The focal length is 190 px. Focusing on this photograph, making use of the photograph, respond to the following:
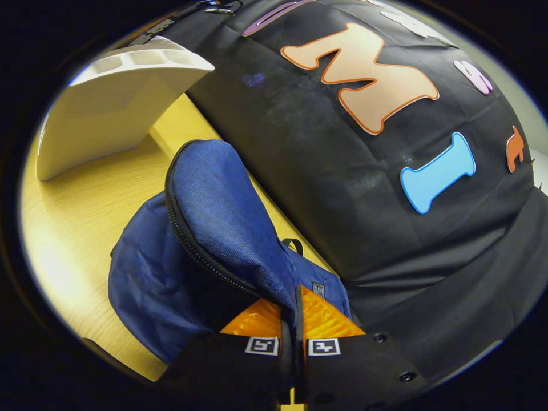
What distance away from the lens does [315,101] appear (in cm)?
39.7

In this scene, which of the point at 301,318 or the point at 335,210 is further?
the point at 335,210

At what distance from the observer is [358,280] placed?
0.585 metres

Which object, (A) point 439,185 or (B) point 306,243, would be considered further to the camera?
(B) point 306,243

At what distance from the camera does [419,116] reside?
31.6 cm

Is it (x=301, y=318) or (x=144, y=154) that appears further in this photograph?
(x=144, y=154)

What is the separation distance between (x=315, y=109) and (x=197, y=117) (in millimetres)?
377

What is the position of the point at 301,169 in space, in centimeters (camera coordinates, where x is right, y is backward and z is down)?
(7.5, -50.5, -11.4)

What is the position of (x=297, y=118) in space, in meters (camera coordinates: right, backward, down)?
(0.055, -0.439, -0.263)

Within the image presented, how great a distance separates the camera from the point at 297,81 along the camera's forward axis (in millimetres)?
384

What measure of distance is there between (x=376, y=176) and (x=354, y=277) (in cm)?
42.9

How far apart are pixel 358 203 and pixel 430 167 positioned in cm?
25.1

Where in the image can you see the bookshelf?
[112, 108]

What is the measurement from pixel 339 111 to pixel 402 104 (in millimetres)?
178

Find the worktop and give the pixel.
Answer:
(83, 217)

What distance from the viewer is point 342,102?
37.2 centimetres

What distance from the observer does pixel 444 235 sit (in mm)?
404

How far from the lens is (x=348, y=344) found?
54 millimetres

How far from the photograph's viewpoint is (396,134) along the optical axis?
364 mm
